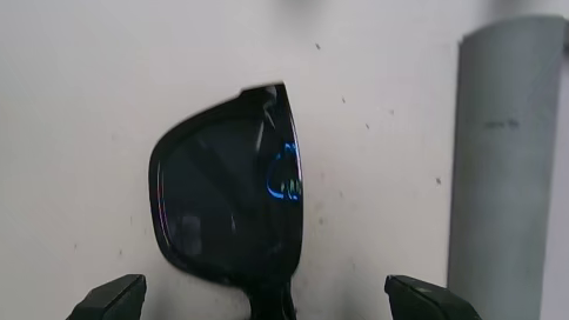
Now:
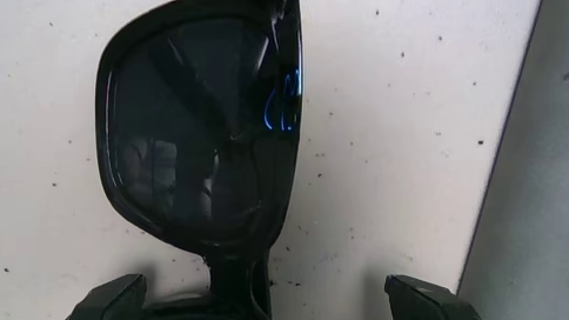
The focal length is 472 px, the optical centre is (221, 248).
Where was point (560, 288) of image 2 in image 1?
[521, 280]
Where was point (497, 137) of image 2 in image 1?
[450, 175]
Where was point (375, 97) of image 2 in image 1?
[353, 158]
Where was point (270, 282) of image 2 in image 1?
[296, 310]
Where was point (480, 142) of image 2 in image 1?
[438, 181]
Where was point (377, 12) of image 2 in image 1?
[344, 101]
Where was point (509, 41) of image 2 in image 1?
[442, 108]
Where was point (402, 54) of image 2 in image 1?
[367, 126]
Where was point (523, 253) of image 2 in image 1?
[487, 257]
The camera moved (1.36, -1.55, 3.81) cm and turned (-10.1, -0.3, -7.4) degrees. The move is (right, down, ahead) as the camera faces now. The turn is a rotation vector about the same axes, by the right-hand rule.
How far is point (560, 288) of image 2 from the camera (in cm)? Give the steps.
In image 1: (521, 280)
Lens distortion: small
Corrected for the turn = (521, 280) rotated by (10.1, 0.3, 7.4) degrees = (522, 235)
Shift in y = 235 − 288 = -53 px
Pixels from centre = 235 − 248 = -13 px
Depth = (focal length × move down − pixels from centre × move ahead) / shift = (472 × (-1.55) − (-13) × 3.81) / (-53) = (-731.6 − (-49.53)) / (-53) = -682.07 / (-53) = 12.9 cm
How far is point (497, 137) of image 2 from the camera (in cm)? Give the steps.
In image 1: (450, 175)
Lens distortion: small
Corrected for the turn = (450, 175) rotated by (10.1, 0.3, 7.4) degrees = (475, 119)
Shift in x = 475 − 497 = -22 px
Pixels from centre = 475 − 221 = 254 px
Depth = (focal length × move right − pixels from centre × move ahead) / shift = (472 × 1.36 − 254 × 3.81) / (-22) = (641.92 − 967.74) / (-22) = -325.82 / (-22) = 14.8 cm
